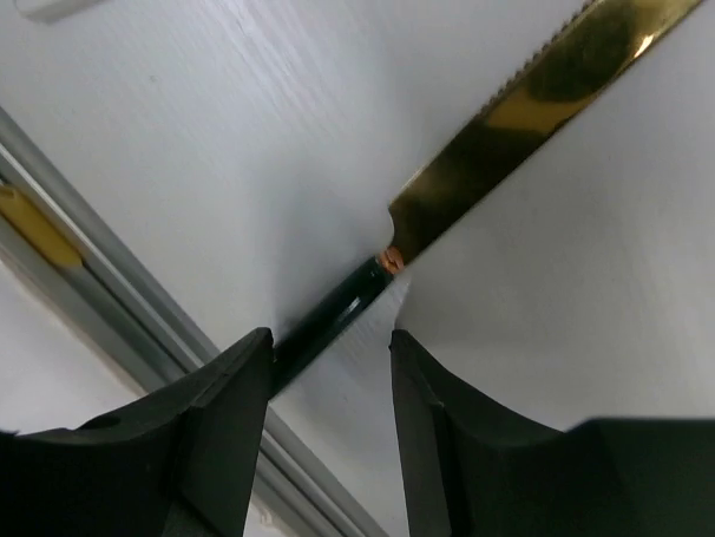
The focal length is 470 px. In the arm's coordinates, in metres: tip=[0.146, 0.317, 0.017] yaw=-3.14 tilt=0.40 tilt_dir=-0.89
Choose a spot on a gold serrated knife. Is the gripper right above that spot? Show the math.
Gold serrated knife: pixel (611, 32)
Going straight down, the gripper lands at: (329, 339)
Offset right in the picture ~ 0.060 m
Offset up in the picture ~ 0.089 m
Picture right, in the arm's axes = (cos(yaw), sin(yaw)) = (cos(-3.14), sin(-3.14)) = (-1.000, -0.002)
Picture up, in the arm's axes = (-sin(yaw), cos(yaw)) = (0.002, -1.000)
Move = offset right * picture right + offset up * picture up = 0.060 * (-1.000, -0.002) + 0.089 * (0.002, -1.000) = (-0.060, -0.089) m
Goal = tip + move = (0.146, 0.317) + (-0.060, -0.089) = (0.086, 0.228) m
Distance to move = sqrt((-0.060)**2 + (-0.089)**2) = 0.107 m
Lined up (within 0.02 m)? 0.107 >= 0.02, so no
